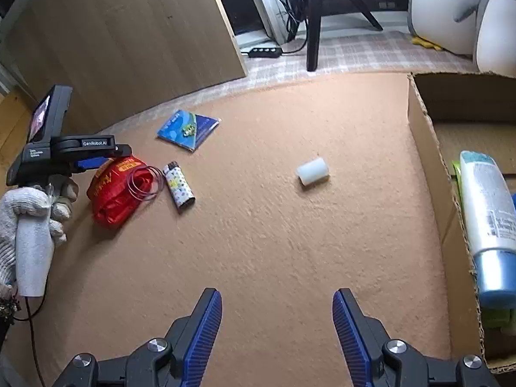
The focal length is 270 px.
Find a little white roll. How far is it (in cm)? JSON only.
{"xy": [314, 170], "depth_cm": 25.0}
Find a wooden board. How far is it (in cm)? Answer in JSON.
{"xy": [129, 23], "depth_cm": 30.9}
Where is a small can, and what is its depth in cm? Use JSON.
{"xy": [182, 193], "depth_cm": 29.3}
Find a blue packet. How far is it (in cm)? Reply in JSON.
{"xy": [187, 129], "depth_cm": 35.6}
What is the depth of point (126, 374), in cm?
5.9
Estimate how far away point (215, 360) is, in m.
0.21
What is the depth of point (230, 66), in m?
0.38
